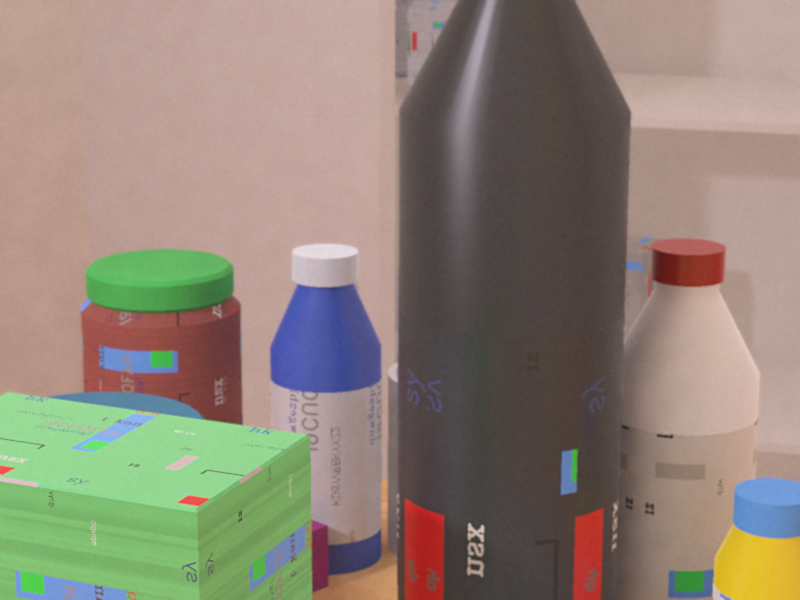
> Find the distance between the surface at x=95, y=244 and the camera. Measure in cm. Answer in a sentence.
It's roughly 174 cm from the lens.
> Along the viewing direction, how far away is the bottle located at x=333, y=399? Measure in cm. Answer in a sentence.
The bottle located at x=333, y=399 sits about 88 cm away.
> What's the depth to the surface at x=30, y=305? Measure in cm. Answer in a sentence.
I'd estimate 329 cm.
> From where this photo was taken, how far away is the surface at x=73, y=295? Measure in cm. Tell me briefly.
Roughly 332 cm.
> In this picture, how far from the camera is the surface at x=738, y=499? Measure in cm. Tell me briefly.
About 73 cm from the camera.
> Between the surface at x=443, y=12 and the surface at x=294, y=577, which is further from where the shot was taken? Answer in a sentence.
The more distant is the surface at x=443, y=12.
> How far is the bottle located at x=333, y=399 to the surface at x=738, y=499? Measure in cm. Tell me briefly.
Roughly 22 cm in a straight line.
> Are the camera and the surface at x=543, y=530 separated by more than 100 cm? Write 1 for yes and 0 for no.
0
